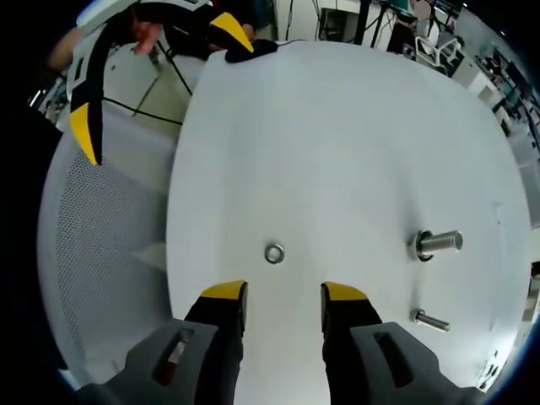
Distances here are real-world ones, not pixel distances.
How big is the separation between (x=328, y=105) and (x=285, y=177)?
125 millimetres

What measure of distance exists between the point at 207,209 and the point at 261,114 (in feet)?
0.452

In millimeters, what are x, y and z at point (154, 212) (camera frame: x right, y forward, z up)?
(-149, 184, -7)

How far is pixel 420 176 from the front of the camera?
0.565 ft

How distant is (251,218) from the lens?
0.571 ft

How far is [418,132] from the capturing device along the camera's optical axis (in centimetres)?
19.1

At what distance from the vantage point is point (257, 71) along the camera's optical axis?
0.796 ft

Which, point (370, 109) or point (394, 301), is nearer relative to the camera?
point (394, 301)

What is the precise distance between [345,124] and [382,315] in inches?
8.87

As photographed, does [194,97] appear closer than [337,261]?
No

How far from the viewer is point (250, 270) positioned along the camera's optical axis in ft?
0.526

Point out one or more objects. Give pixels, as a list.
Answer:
- large upright bolt (434, 245)
- small upright bolt (431, 320)

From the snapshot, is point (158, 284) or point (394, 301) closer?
point (394, 301)

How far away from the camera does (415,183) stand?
0.170m

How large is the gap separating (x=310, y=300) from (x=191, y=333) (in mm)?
120

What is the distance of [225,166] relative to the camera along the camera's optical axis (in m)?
0.193

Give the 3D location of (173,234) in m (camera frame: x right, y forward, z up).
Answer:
(-0.115, 0.177, -0.031)

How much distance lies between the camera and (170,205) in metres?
0.187
